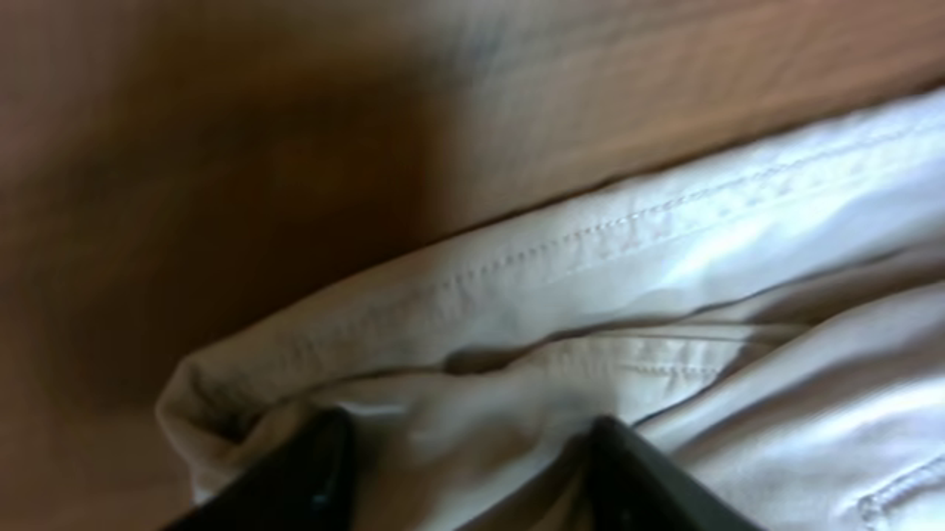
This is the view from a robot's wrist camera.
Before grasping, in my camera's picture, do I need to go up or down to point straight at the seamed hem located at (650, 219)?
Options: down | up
up
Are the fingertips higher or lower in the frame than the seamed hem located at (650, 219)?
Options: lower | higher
lower
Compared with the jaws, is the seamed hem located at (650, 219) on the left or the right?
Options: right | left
right
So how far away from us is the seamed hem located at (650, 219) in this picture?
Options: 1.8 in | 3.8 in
3.8 in
